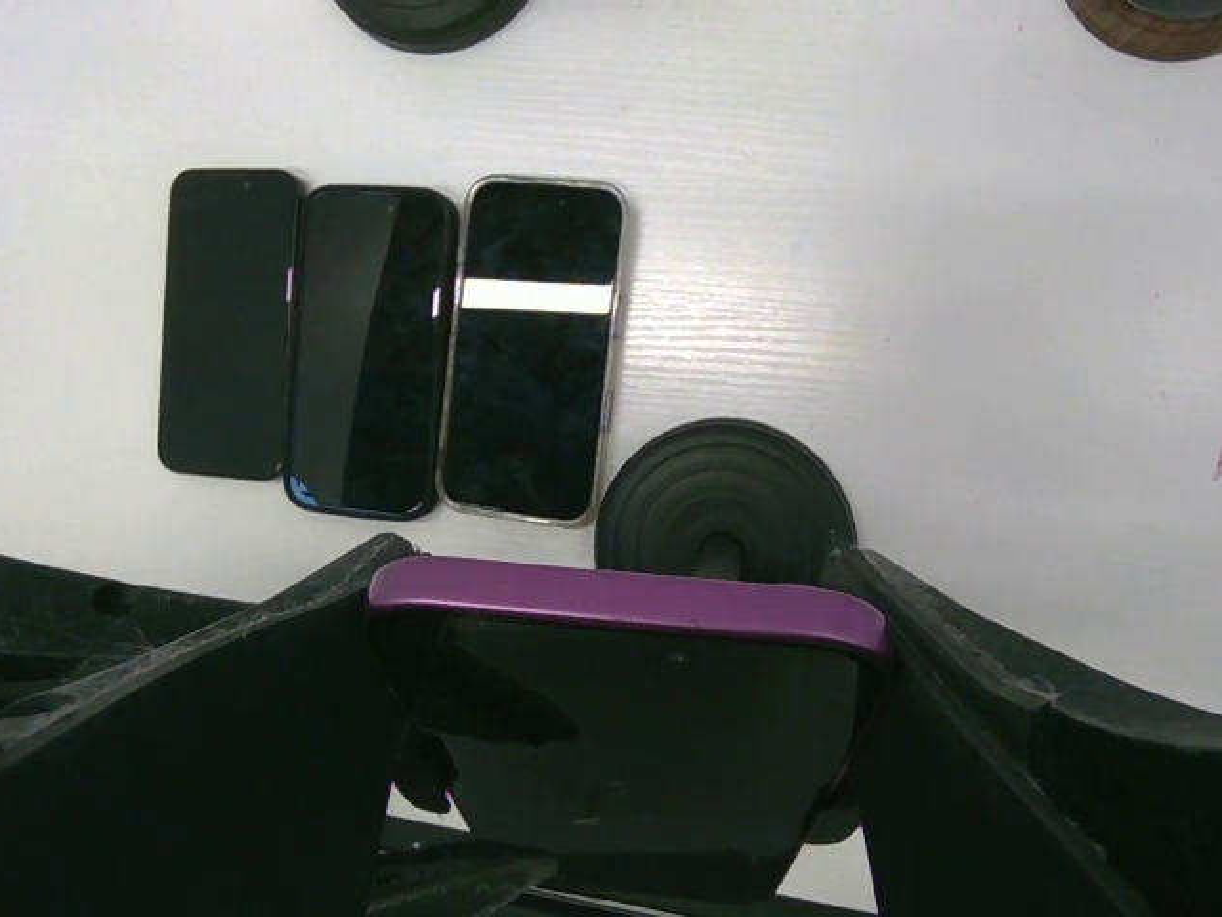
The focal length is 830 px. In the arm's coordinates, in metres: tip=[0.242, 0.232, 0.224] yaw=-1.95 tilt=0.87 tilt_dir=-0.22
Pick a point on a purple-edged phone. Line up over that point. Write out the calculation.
Purple-edged phone: pixel (642, 707)
Spot straight below the gripper: (625, 555)
Error right in the picture ≈ 0.010 m
Error up in the picture ≈ -0.017 m
Picture right, in the arm's axes = (cos(yaw), sin(yaw)) = (cos(-1.95), sin(-1.95)) = (-0.370, -0.929)
Picture up, in the arm's axes = (-sin(yaw), cos(yaw)) = (0.929, -0.370)
Move = error right * picture right + error up * picture up = 0.010 * (-0.370, -0.929) + (-0.017) * (0.929, -0.370) = (-0.019, -0.003) m
New position = tip + move = (0.242, 0.232) + (-0.019, -0.003) = (0.223, 0.229) m
Distance to move = sqrt((-0.019)^2 + (-0.003)^2) = 0.019 m
Lined up before the move (within 0.02 m)? 0.019 < 0.02, so yes
